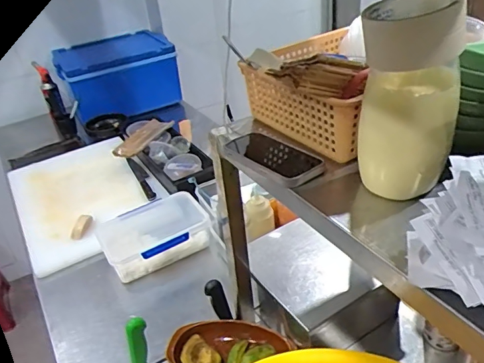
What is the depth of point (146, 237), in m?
1.058
